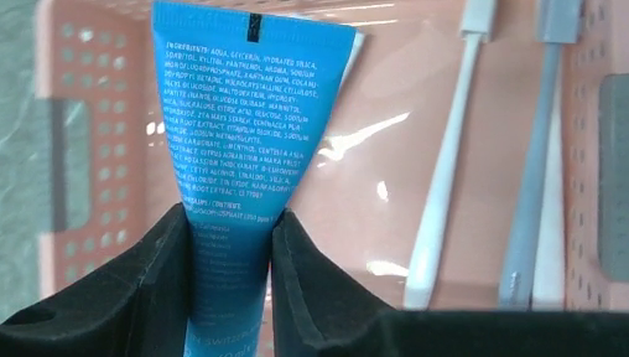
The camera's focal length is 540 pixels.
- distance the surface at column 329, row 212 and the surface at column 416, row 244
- Approximately 54 millimeters
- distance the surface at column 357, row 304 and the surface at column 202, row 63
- Approximately 65 millimeters
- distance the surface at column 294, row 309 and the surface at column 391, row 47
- Approximately 260 millimeters
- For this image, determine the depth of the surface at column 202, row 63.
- Approximately 118 millimeters
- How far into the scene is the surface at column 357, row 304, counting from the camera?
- Approximately 83 millimeters
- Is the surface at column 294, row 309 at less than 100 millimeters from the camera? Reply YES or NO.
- YES
